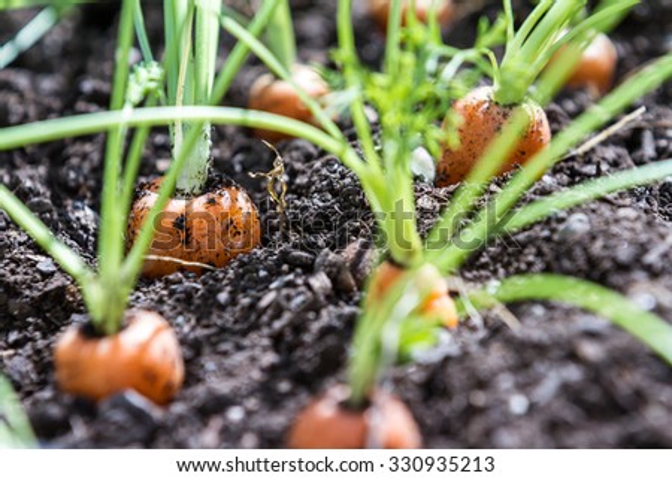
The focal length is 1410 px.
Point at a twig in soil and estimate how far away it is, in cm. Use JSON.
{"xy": [275, 184], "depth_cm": 46.8}
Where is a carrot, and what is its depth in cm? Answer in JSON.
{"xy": [354, 424], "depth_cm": 32.8}
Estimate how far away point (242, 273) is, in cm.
40.1
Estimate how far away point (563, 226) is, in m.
0.387
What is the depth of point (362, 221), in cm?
42.0
